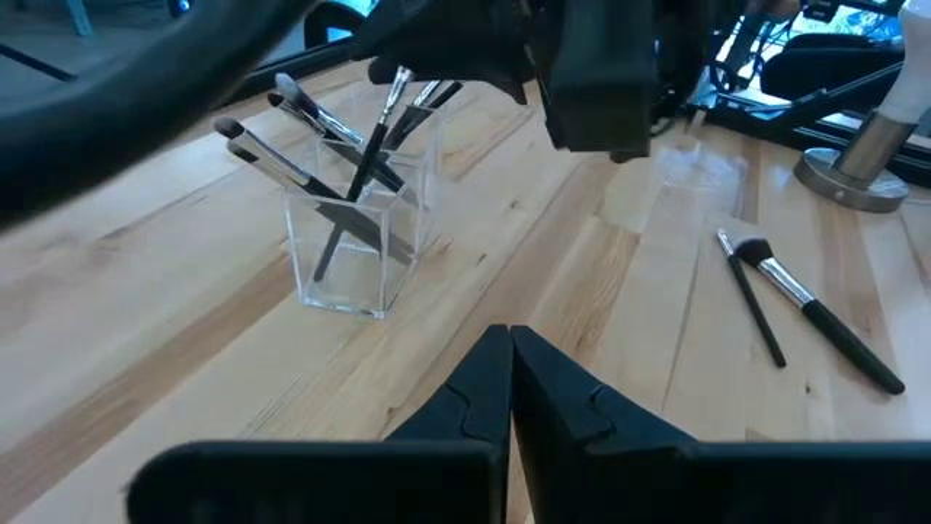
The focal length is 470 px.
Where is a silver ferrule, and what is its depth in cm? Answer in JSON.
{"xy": [777, 274], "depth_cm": 34.9}
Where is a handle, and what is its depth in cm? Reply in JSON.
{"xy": [829, 325], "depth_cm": 31.1}
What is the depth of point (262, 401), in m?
0.237
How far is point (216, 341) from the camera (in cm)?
25.8
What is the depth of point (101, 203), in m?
0.331
